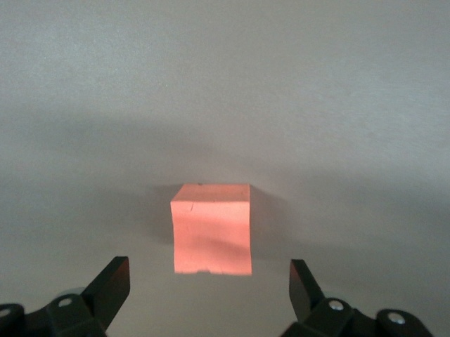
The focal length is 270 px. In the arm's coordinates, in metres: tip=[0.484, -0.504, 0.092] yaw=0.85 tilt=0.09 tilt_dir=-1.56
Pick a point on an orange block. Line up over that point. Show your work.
Orange block: at (209, 213)
Spot straight below the gripper: (217, 244)
Gap right in the image ≈ -0.005 m
Gap up in the image ≈ 0.025 m
Image right, in the arm's axes = (cos(yaw), sin(yaw)) = (cos(0.85), sin(0.85)) = (0.660, 0.751)
Image up, in the arm's axes = (-sin(yaw), cos(yaw)) = (-0.751, 0.660)
Move = gap right × image right + gap up × image up = -0.005 × (0.660, 0.751) + 0.025 × (-0.751, 0.660) = (-0.022, 0.013) m
New position = tip + move = (0.484, -0.504) + (-0.022, 0.013) = (0.462, -0.491) m
Distance to move = √((-0.022)² + 0.013²) = 0.026 m
Lined up before moving (within 0.02 m)? 0.026 ≥ 0.02, so no
